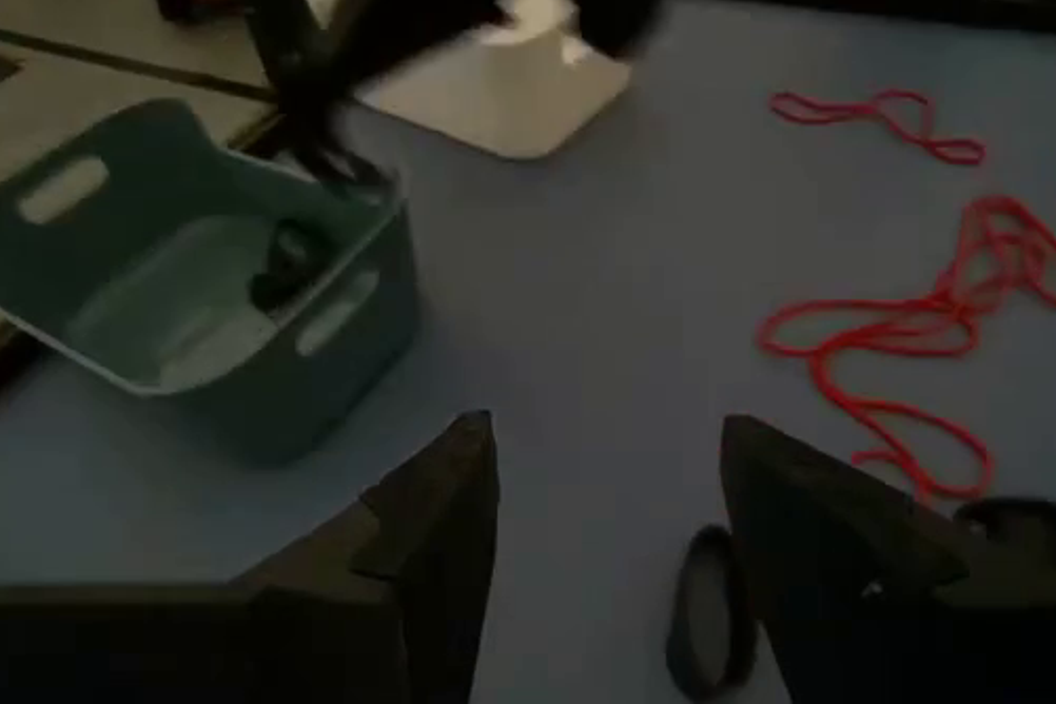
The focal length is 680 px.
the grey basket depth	372 mm
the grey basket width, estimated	134 mm
